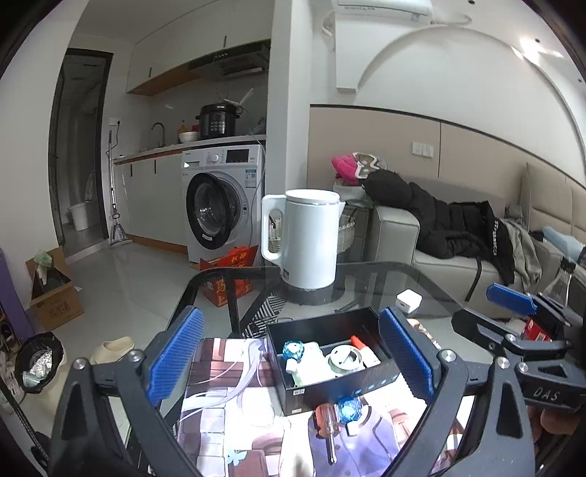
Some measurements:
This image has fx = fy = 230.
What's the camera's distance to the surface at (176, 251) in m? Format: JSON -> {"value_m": 1.79}
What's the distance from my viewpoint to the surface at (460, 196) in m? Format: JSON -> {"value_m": 1.37}
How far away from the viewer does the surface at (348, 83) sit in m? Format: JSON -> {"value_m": 1.35}
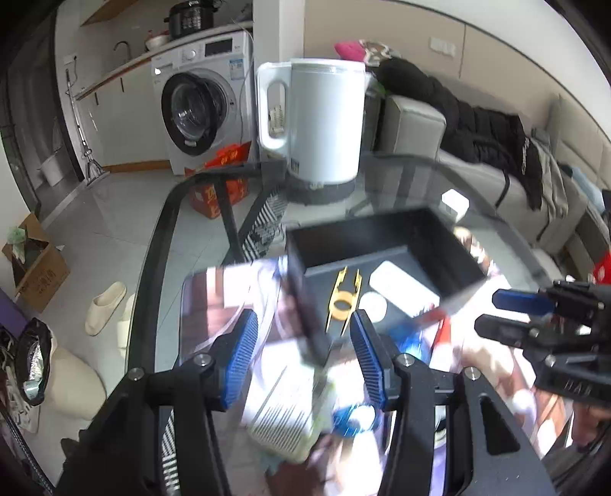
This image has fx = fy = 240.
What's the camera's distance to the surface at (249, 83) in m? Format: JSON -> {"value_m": 0.87}
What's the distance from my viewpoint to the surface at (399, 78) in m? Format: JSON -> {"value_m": 0.75}
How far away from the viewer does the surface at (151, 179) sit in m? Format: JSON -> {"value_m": 1.35}
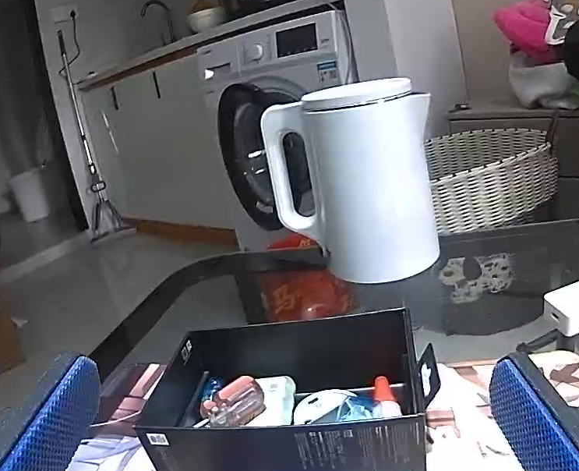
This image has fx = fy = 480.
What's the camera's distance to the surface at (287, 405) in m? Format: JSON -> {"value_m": 0.34}
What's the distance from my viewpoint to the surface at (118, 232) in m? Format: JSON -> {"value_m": 2.62}
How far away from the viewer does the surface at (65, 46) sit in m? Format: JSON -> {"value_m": 2.33}
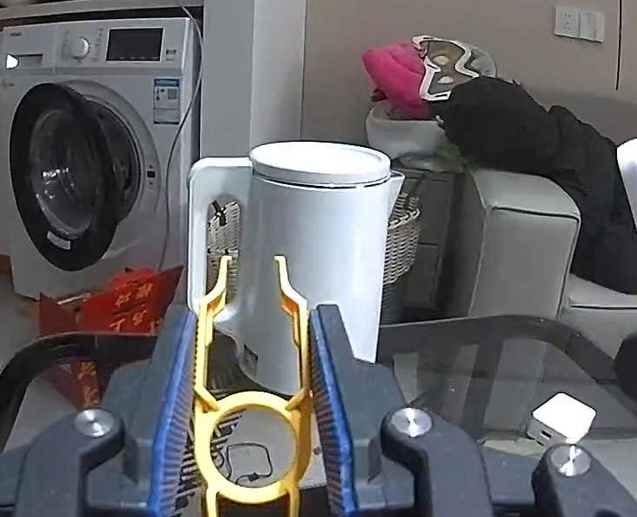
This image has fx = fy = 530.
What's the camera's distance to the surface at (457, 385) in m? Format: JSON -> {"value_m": 0.54}
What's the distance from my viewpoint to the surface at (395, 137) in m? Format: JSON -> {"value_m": 1.33}
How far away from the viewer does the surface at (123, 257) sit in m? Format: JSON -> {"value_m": 1.33}
